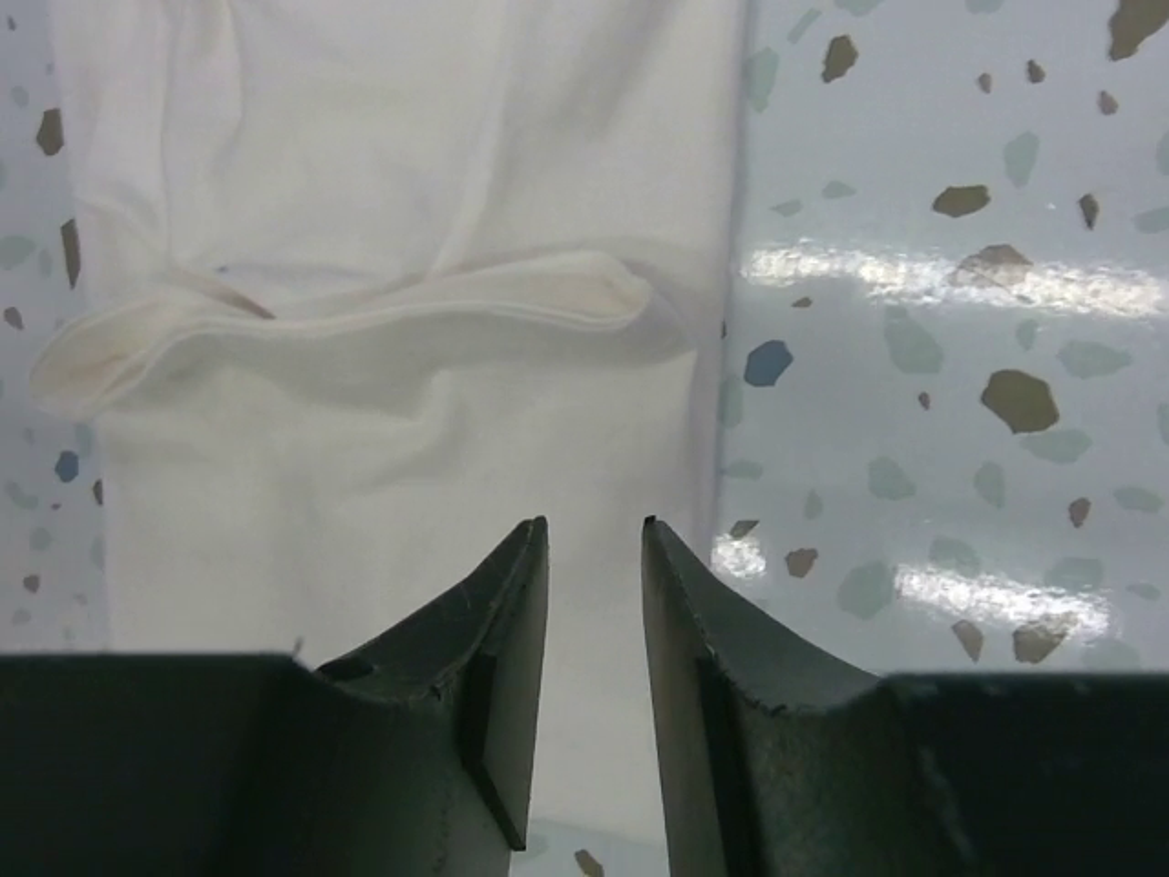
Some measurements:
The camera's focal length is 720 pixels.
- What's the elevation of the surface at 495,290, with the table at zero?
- About 0.0 cm
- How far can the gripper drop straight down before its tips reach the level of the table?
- About 8.7 cm
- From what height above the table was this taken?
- About 22.5 cm
